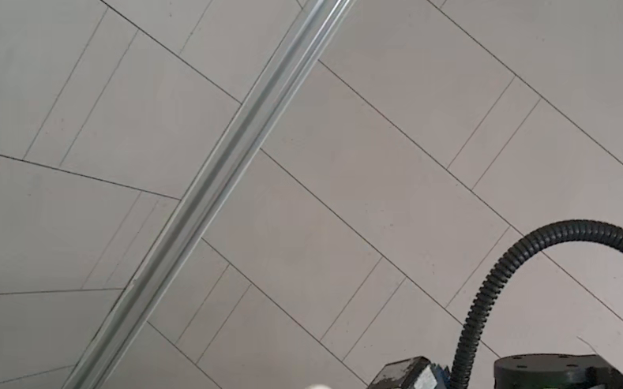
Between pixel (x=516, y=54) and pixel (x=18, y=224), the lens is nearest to pixel (x=18, y=224).
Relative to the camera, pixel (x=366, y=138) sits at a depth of 66.6 cm.
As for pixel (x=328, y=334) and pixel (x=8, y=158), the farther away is pixel (x=328, y=334).
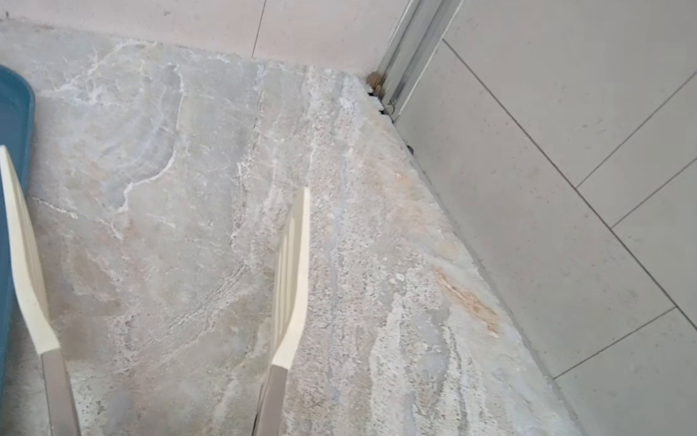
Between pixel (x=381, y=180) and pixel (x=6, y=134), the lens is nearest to pixel (x=6, y=134).
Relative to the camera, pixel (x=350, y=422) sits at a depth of 20.4 cm.
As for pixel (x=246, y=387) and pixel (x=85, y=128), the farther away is pixel (x=85, y=128).
